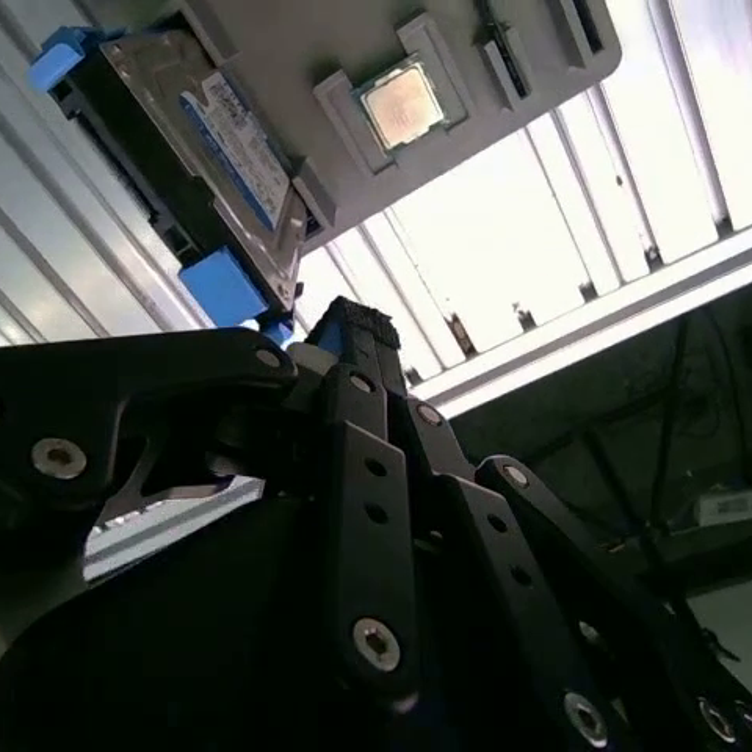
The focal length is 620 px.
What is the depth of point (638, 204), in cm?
35.0
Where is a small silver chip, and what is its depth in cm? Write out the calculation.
Location: (400, 102)
Endpoints: (386, 74), (418, 137)
Size in pixels = sqrt((418 - 386)^2 + (137 - 74)^2) = 71 px
Physical size: about 3.4 cm
Distance = focal length * physical size / size in pixels = 620 * 3.4 / 71 = 29.7 cm
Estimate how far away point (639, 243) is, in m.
0.361
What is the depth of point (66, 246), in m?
0.376
